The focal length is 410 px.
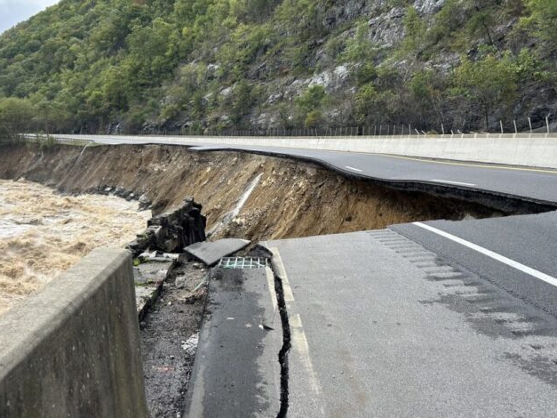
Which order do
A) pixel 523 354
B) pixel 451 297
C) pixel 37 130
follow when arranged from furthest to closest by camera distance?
pixel 37 130 → pixel 451 297 → pixel 523 354

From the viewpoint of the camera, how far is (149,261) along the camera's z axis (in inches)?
251

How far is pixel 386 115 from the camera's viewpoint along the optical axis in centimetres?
4209

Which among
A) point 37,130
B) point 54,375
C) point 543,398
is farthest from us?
point 37,130

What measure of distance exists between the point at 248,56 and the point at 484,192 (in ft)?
222

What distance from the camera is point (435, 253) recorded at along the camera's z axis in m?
5.73

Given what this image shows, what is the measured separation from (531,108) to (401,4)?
96.4 ft

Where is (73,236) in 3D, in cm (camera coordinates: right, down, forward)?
(-1276, 168, 2495)

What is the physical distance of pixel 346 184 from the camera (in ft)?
47.2

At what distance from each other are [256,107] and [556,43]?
3894cm

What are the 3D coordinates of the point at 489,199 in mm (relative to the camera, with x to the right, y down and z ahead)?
(4511, -201, 8774)

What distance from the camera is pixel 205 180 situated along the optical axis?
1069 inches

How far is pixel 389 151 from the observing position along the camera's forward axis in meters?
25.3

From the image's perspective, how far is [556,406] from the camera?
8.78 ft

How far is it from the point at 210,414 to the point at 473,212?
807 centimetres

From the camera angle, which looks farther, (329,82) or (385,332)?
(329,82)

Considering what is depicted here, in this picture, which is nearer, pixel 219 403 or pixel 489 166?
pixel 219 403

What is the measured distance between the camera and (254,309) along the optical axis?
4523 mm

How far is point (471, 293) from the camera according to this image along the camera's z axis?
442 cm

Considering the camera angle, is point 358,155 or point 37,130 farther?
point 37,130

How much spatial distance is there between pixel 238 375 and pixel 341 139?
28.7 metres

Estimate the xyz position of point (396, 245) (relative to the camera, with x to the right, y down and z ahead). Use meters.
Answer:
(1.83, 0.57, 6.33)

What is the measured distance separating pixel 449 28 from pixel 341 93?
1300 centimetres
